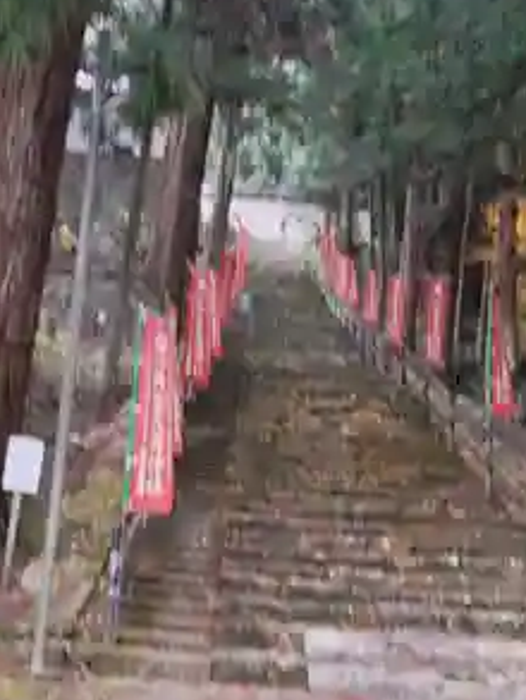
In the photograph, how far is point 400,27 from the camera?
13659 millimetres

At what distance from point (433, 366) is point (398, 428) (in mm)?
2939

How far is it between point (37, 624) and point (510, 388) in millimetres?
7606

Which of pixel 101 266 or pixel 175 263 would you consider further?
pixel 101 266

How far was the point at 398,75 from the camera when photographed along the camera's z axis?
14.6m

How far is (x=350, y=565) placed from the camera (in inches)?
424

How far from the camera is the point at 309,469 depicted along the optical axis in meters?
13.7

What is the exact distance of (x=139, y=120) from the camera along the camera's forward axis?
425 inches

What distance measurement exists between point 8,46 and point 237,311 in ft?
60.0

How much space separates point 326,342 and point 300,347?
113 cm

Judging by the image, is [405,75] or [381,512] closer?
[381,512]

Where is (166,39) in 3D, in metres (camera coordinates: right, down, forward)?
(-0.78, -2.51, 11.24)

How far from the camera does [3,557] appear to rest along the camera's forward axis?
30.1ft

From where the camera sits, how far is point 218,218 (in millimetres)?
25754

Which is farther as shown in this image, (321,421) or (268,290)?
(268,290)

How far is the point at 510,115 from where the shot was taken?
13.9 metres

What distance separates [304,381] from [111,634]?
10.1 m

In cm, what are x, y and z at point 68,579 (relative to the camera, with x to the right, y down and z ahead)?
(-126, 148, 923)

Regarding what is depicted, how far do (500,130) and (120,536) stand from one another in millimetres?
7078

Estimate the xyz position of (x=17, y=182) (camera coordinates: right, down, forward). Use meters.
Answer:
(-1.62, -1.11, 9.26)

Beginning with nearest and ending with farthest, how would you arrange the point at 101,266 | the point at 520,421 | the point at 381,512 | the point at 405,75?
1. the point at 381,512
2. the point at 405,75
3. the point at 520,421
4. the point at 101,266

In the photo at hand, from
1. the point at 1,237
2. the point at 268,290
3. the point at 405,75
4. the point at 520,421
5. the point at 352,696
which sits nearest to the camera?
the point at 352,696

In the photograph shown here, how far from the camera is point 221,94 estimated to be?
49.8 ft
